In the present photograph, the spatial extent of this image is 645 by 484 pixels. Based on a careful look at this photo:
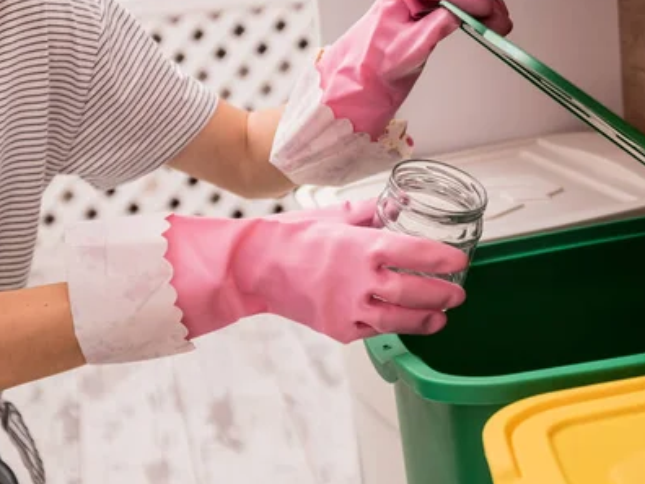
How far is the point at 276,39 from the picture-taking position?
2.98 meters

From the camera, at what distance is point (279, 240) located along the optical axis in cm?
90

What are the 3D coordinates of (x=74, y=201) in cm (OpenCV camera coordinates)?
(-64, -11, 302)

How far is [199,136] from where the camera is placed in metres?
1.29

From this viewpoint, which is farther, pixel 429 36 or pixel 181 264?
pixel 429 36

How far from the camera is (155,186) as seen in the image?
3049mm

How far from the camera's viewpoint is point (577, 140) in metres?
1.44

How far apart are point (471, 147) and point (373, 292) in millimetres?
663

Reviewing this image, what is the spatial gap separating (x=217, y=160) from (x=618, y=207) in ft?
1.44

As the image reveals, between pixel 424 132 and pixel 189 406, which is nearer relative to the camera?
pixel 424 132

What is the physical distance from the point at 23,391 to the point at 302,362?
1.89ft

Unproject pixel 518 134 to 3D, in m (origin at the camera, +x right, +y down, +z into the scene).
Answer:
(0.25, -0.14, 1.49)

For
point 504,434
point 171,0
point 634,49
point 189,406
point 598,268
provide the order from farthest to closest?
point 171,0 > point 189,406 > point 634,49 > point 598,268 > point 504,434

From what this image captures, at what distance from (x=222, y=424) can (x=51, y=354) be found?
4.18ft

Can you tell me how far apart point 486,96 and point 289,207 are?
1.64 m

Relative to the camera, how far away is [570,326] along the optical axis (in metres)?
1.21

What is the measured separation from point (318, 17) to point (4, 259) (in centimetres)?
47

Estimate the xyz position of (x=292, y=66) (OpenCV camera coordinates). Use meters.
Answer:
(-0.08, -0.46, 3.02)

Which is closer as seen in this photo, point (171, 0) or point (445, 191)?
point (445, 191)

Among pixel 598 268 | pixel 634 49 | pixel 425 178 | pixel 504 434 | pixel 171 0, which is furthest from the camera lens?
pixel 171 0

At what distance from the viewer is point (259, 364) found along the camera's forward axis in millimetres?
2418

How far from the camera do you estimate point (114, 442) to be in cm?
214

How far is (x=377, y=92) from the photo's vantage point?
1129mm
